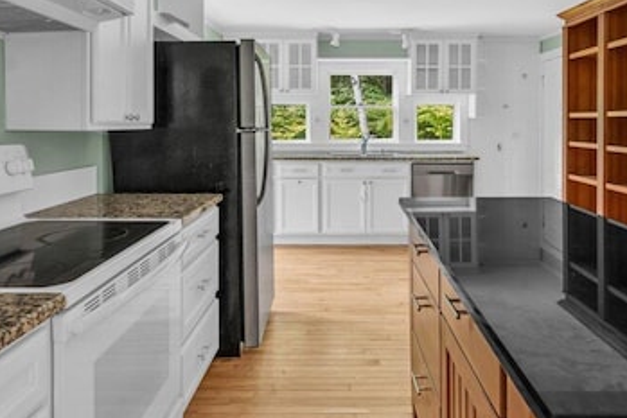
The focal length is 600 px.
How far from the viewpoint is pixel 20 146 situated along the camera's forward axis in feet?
7.42

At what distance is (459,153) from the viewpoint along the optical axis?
271 inches

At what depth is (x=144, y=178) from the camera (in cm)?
326

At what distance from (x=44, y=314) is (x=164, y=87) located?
2188 mm

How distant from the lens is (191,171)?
3.29 metres

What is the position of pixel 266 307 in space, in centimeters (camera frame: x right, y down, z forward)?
(-28, 60, 381)

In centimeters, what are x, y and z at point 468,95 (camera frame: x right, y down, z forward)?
(177, -130, 678)

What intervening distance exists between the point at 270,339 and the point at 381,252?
2584 mm

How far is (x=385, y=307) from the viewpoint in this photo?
425cm

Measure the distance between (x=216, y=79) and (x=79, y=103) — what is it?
3.49ft

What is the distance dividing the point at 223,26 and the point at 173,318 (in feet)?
14.2

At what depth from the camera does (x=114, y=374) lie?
170 centimetres

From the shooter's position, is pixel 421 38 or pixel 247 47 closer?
pixel 247 47

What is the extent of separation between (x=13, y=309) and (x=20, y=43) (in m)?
1.43

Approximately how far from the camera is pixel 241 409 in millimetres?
2821

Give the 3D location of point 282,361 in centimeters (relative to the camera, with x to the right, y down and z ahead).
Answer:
(-16, 80, 335)

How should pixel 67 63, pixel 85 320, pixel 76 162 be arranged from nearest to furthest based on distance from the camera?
pixel 85 320, pixel 67 63, pixel 76 162

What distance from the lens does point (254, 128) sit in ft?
11.2

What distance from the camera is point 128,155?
326 centimetres

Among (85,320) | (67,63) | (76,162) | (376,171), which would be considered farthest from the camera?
(376,171)

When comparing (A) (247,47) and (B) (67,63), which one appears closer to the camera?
(B) (67,63)

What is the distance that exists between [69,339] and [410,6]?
4322mm
